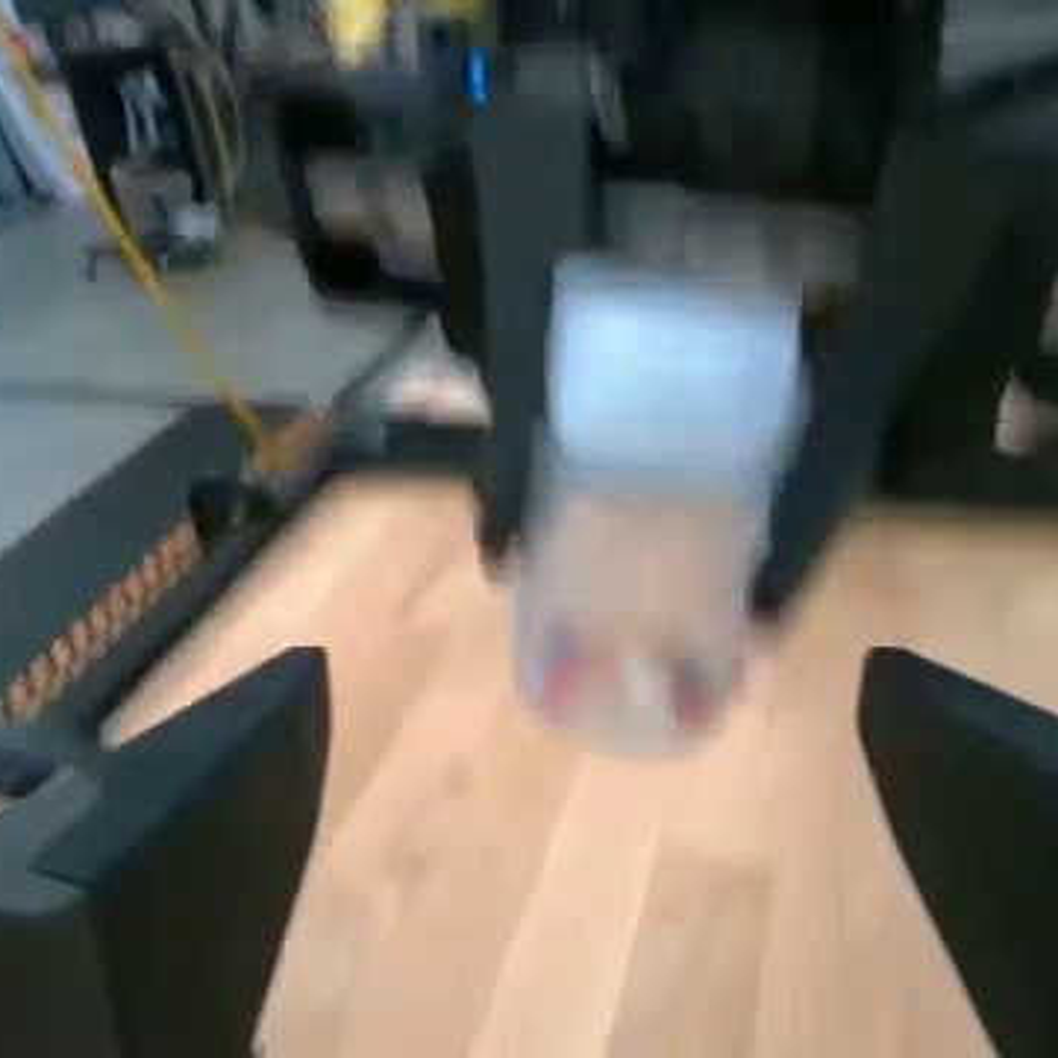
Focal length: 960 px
**Question:** To grasp the bottle at column 677, row 362, what opening width is needed? Report lengths in centimeters. Digits only.
**Answer:** 3.1

**Question:** Need the bottle at column 677, row 362's length. Report lengths in centimeters. Digits only.
**Answer:** 6.5

**Question:** From where this photo was taken, how far away is the bottle at column 677, row 362? Report lengths in centimeters. Digits only.
**Answer:** 11.4

